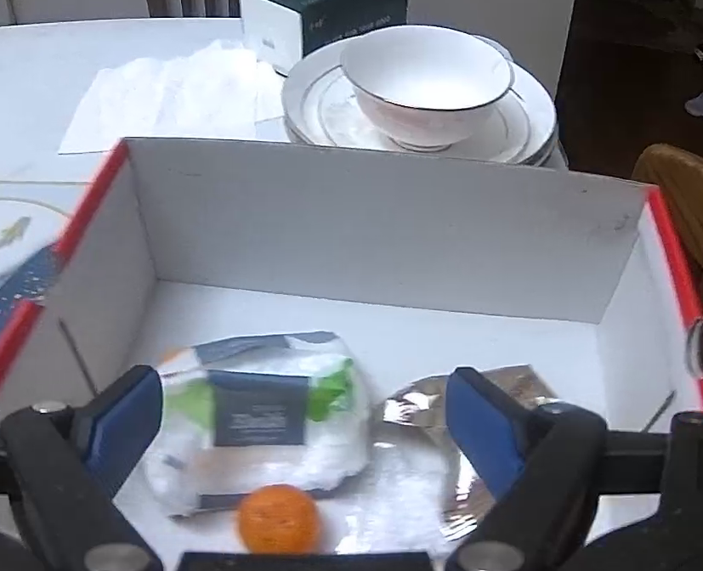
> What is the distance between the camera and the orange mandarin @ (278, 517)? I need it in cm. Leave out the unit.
25.6
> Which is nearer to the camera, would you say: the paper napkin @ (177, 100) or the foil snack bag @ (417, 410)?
foil snack bag
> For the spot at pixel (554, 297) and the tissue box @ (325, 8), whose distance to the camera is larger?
tissue box @ (325, 8)
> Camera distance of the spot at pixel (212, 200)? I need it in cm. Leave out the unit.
32.8
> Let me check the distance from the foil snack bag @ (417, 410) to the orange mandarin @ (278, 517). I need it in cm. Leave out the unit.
8.1
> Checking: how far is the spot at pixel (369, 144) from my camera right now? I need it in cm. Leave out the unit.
43.6
